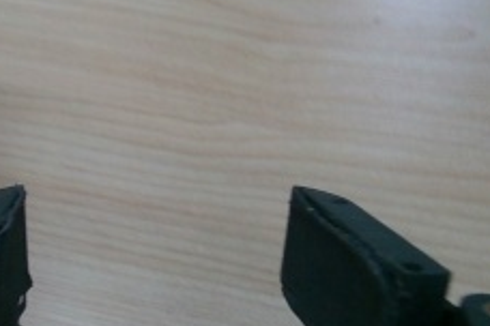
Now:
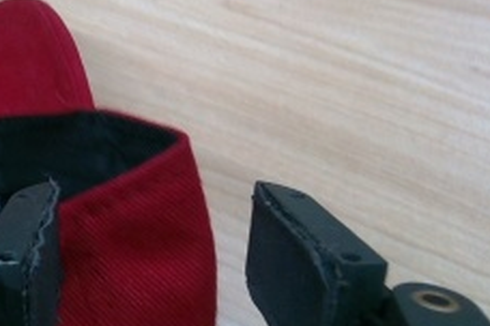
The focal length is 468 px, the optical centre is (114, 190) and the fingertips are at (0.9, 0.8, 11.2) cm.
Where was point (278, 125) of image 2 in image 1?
[48, 54]
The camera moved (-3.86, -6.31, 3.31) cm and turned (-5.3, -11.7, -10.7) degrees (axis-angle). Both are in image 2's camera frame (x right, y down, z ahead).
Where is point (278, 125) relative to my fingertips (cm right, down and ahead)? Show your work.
Same point in image 1: (48, 54)
Lens distortion: small
Without the rotation = (48, 54) rotated by (5.3, 11.7, 10.7) degrees = (174, 5)
Shift in y = 5 − 125 = -120 px
Pixels from centre = 5 − 190 = -185 px
Depth = (focal length × move down − pixels from centre × move ahead) ÷ shift = (468 × (-6.31) − (-185) × 3.31) ÷ (-120) = (-2953.08 − (-612.35)) ÷ (-120) = -2340.73 ÷ (-120) = 19.5 cm
Right of the camera = (x − centre x) × depth ÷ focal length = (278 − 114) × 19.5 ÷ 468 = 6.8 cm
Down from the camera = (y − centre y) × depth ÷ focal length = (125 − 190) × 19.5 ÷ 468 = -2.7 cm
Offset = (right, down, depth) − fingertips = (6.8, -2.7, 19.5) − (0.9, 0.8, 11.2) = (5.9, -3.5, 8.3) cm
Between the fingers? no
